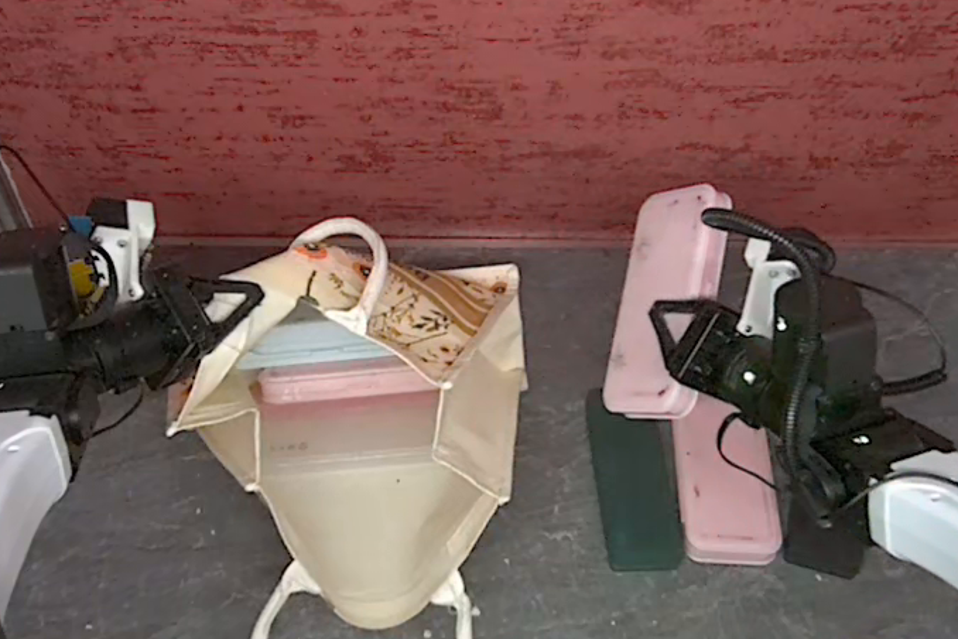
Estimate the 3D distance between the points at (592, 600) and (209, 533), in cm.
37.1
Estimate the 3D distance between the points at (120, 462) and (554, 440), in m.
0.443
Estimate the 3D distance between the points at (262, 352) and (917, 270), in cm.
77.6
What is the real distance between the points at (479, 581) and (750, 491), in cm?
27.6
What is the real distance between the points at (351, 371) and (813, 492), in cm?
49.2
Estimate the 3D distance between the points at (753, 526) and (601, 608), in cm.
16.6
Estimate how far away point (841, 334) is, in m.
0.659
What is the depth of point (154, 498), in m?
1.016
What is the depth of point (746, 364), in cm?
76.6
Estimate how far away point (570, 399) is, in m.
1.090
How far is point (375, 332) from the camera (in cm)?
81.3
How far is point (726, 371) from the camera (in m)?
0.776
